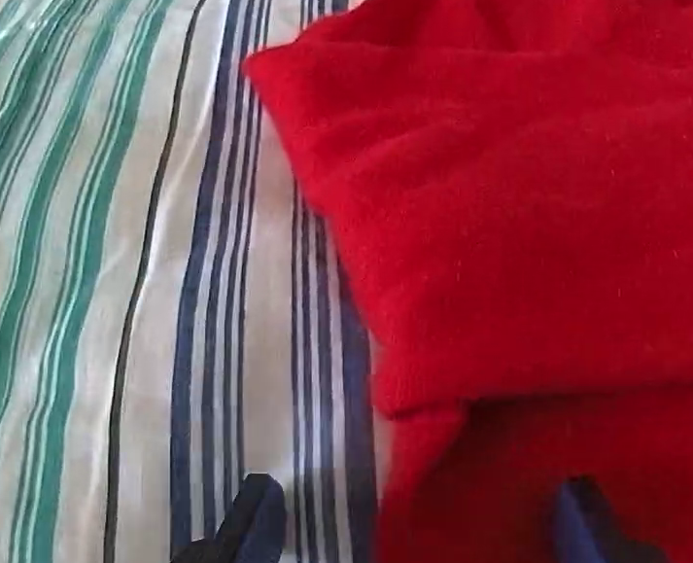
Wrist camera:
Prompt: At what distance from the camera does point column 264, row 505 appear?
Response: about 10.5 cm

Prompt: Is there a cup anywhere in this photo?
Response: No, there isn't a cup.

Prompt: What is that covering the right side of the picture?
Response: It is a folded piece of soft fabric, possibly a garment, in bright red.

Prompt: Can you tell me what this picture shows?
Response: A folded red cloth item lies on a light fabric with green, blue and black stripes, with the two dark tips of a gripper at the bottom edge.

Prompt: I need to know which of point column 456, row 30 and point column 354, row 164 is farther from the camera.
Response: point column 456, row 30

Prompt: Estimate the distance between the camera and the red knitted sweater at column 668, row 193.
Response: about 14.9 cm

